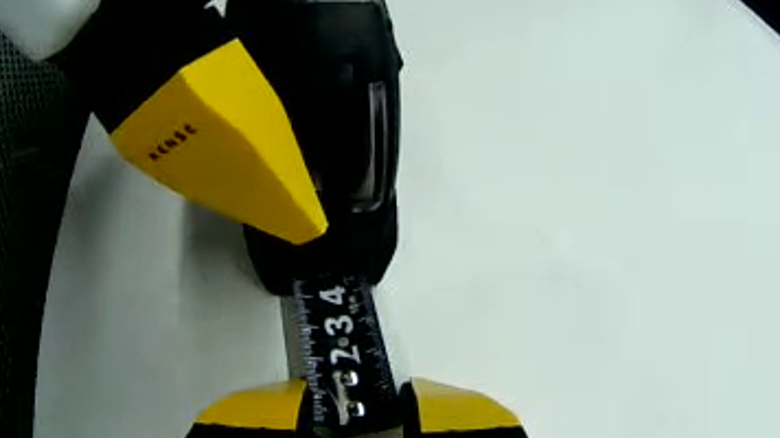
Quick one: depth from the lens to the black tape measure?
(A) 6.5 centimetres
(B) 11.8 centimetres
B
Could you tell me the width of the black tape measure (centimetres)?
2.5 centimetres
